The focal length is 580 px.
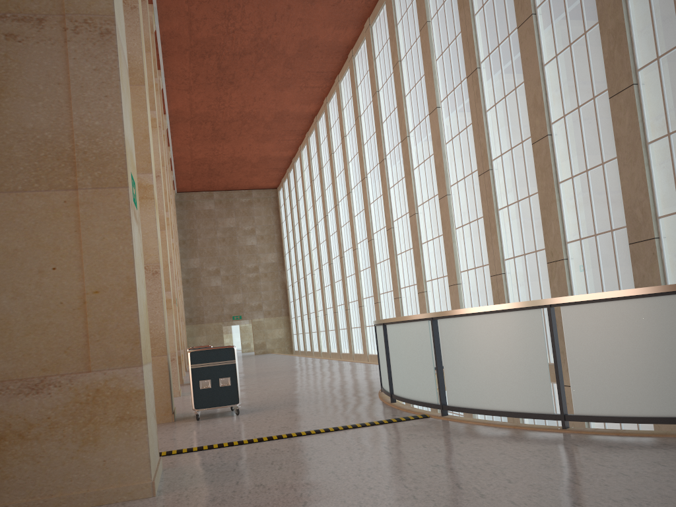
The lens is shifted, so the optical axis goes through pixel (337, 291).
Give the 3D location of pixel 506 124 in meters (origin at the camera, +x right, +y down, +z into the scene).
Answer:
(5.34, -5.30, 18.50)

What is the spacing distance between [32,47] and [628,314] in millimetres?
7718

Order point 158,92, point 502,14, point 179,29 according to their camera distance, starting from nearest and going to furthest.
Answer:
point 502,14 < point 158,92 < point 179,29

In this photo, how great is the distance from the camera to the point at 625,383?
23.7 feet

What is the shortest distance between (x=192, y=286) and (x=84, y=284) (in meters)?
54.2

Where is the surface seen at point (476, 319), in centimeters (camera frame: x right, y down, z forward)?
(213, 43, 894)

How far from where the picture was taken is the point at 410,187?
2628 centimetres

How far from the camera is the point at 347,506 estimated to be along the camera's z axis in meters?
5.43

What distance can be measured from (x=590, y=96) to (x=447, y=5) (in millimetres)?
9300

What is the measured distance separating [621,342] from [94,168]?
666 centimetres

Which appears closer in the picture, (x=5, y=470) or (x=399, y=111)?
(x=5, y=470)

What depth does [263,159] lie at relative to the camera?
51.7 m

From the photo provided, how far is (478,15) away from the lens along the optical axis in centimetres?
1958

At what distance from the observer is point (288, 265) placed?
59.9 meters

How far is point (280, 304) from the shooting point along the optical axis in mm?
61437

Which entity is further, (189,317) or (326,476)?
(189,317)

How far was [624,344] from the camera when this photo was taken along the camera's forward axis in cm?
724

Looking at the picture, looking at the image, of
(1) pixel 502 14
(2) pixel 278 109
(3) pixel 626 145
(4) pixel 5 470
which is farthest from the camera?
(2) pixel 278 109

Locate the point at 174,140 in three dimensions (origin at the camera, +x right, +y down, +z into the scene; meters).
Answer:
(-12.51, -11.55, 44.74)

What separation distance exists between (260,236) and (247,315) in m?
8.46

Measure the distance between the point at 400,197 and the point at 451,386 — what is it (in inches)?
764

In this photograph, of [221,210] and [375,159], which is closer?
[375,159]

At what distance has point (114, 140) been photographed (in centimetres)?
677
